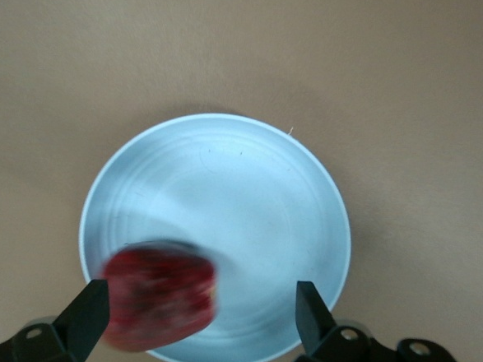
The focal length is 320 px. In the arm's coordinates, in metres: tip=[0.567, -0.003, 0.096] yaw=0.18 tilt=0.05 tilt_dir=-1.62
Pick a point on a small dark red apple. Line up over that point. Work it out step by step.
Small dark red apple: at (162, 284)
Going straight down, the gripper lands at: (211, 239)
Error right in the picture ≈ -0.030 m
Error up in the picture ≈ -0.012 m
Picture right, in the arm's axes = (cos(yaw), sin(yaw)) = (cos(0.18), sin(0.18)) = (0.984, 0.179)
Picture up, in the arm's axes = (-sin(yaw), cos(yaw)) = (-0.179, 0.984)
Move = error right × picture right + error up × picture up = -0.030 × (0.984, 0.179) + (-0.012) × (-0.179, 0.984) = (-0.027, -0.017) m
Goal = tip + move = (0.567, -0.003) + (-0.027, -0.017) = (0.540, -0.020) m
Distance to move = √((-0.027)² + (-0.017)²) = 0.032 m
Already lined up (within 0.02 m)? 0.032 ≥ 0.02, so no
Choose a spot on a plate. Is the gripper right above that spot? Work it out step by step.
Plate: at (222, 183)
Going straight down, the gripper lands at: (211, 239)
Error right in the picture ≈ 0.009 m
Error up in the picture ≈ 0.046 m
Picture right, in the arm's axes = (cos(yaw), sin(yaw)) = (cos(0.18), sin(0.18)) = (0.984, 0.179)
Picture up, in the arm's axes = (-sin(yaw), cos(yaw)) = (-0.179, 0.984)
Move = error right × picture right + error up × picture up = 0.009 × (0.984, 0.179) + 0.046 × (-0.179, 0.984) = (0.001, 0.047) m
Goal = tip + move = (0.567, -0.003) + (0.001, 0.047) = (0.568, 0.044) m
Distance to move = √(0.001² + 0.047²) = 0.047 m
Lined up (within 0.02 m)? 0.047 ≥ 0.02, so no
